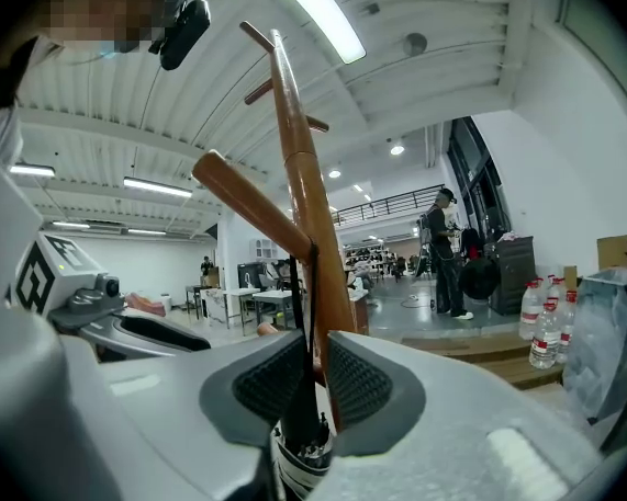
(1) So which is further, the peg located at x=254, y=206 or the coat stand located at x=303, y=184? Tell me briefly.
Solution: Looks like the coat stand.
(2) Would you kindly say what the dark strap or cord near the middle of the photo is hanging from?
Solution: It is hanging from a peg on the wooden pole.
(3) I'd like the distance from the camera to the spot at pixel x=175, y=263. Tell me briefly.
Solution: Depth: 424.9 cm.
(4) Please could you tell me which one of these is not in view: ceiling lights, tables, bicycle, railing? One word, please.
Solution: Bicycle
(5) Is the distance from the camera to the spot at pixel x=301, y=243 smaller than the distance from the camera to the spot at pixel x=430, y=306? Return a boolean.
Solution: True
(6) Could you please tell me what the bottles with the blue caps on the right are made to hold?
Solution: Their caps are red, not blue.
